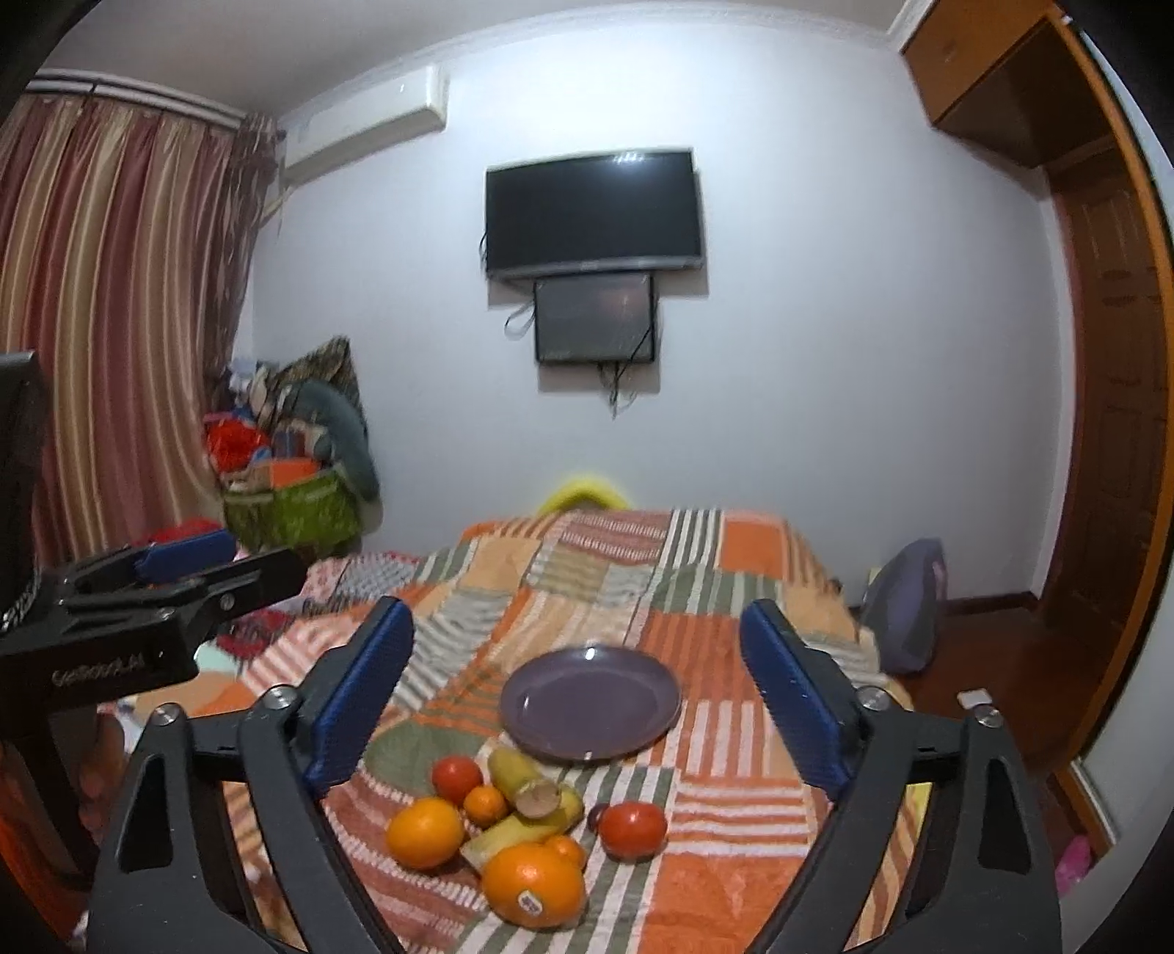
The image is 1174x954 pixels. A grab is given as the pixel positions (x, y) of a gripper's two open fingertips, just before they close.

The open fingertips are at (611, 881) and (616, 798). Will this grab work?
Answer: Yes

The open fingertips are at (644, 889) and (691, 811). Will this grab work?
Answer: No

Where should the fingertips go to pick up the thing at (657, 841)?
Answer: [[584, 825], [679, 849]]

